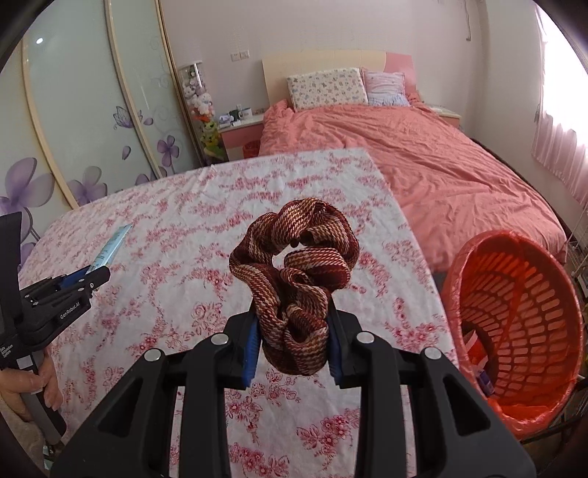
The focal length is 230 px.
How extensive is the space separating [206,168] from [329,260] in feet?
1.451

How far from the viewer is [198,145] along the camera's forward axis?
2176 millimetres

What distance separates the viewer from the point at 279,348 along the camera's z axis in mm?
89

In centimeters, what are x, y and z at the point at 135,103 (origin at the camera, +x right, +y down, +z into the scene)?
(-116.0, -100.3, 113.7)

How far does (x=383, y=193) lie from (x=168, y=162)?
191.9 centimetres

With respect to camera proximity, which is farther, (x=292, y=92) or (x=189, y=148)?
(x=189, y=148)

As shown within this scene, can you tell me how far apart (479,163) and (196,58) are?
2462 millimetres

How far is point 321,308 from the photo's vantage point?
8.9cm

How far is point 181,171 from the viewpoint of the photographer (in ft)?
6.213

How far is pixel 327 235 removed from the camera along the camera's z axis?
108mm

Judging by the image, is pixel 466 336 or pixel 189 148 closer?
pixel 466 336

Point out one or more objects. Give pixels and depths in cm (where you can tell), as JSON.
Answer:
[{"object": "brown-red woven scrunchie", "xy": [294, 279], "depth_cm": 9.7}, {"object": "orange slotted basket", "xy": [514, 312]}]

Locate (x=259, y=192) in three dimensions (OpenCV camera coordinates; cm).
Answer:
(-5.2, -7.4, 34.9)

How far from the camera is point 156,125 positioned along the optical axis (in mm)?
1455

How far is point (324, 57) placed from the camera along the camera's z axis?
157.5 centimetres

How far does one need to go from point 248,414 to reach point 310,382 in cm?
5.6

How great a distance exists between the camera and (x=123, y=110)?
1.056 m

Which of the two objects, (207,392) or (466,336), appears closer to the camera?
(207,392)
